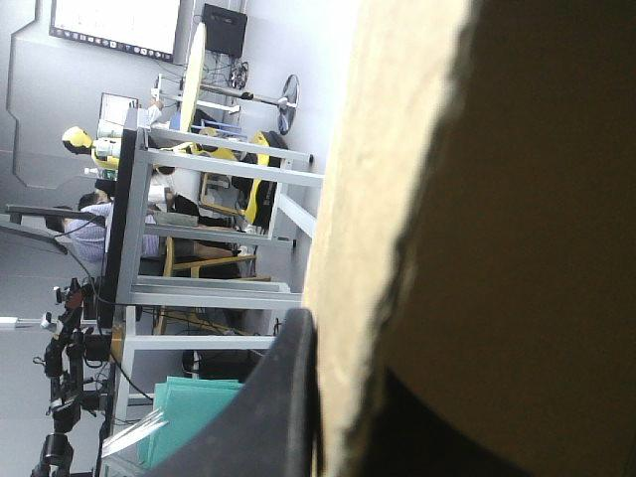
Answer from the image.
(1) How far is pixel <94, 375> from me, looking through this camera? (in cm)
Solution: From the viewpoint of this photo, pixel <94, 375> is 201.5 centimetres away.
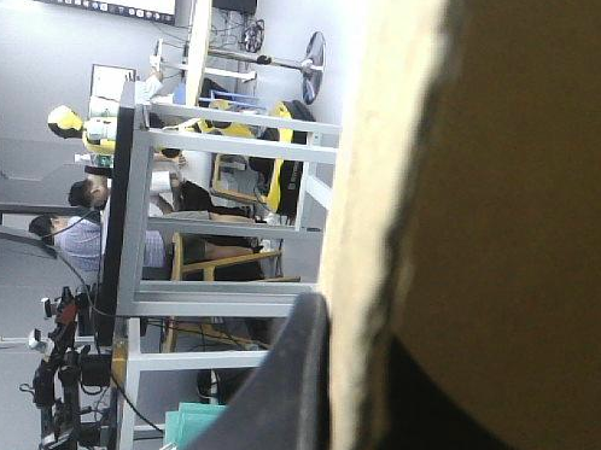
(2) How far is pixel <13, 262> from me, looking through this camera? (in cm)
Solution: From the viewpoint of this photo, pixel <13, 262> is 447.0 centimetres away.
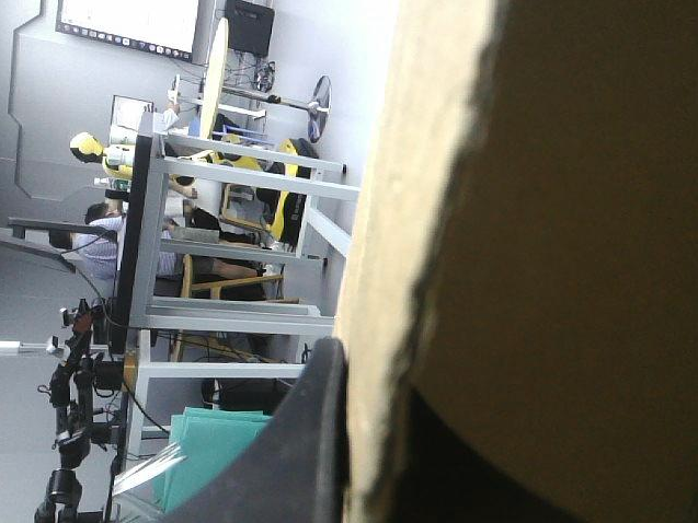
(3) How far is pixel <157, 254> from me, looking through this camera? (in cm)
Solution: From the viewpoint of this photo, pixel <157, 254> is 188.5 centimetres away.
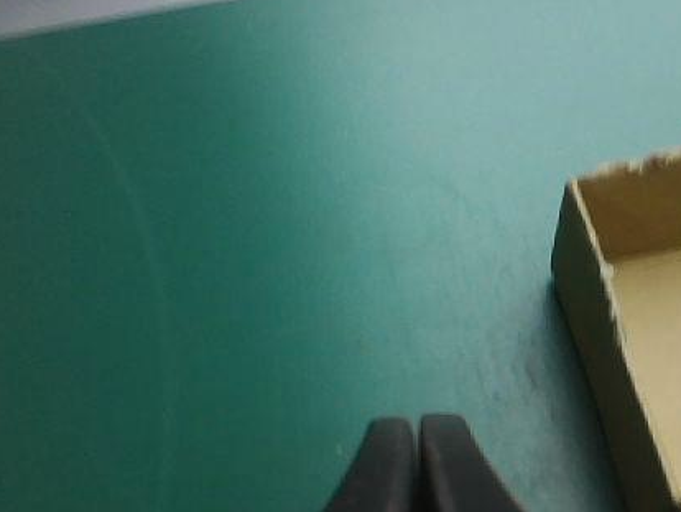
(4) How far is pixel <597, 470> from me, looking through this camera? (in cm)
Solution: From the viewpoint of this photo, pixel <597, 470> is 43.8 centimetres away.
